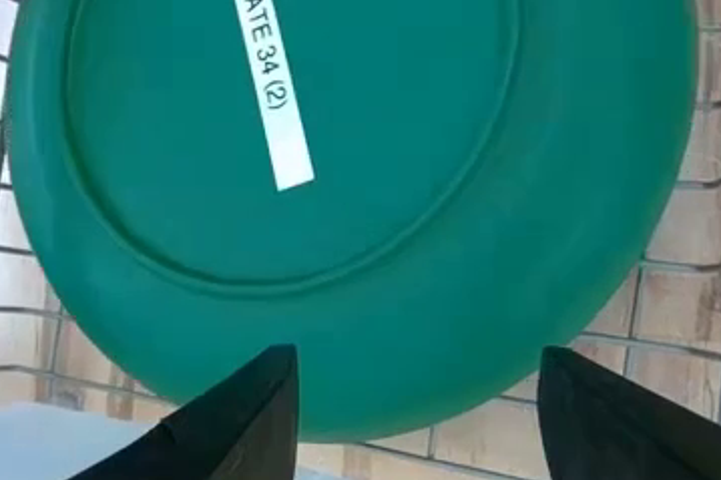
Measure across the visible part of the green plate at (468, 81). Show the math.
Actual size: about 21.3 cm
Edge pixels: (11, 168), (677, 168)
Apparent size = 677 - 11 = 666 px
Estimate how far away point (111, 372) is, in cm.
30.6
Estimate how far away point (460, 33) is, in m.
0.18
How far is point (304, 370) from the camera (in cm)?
18.7
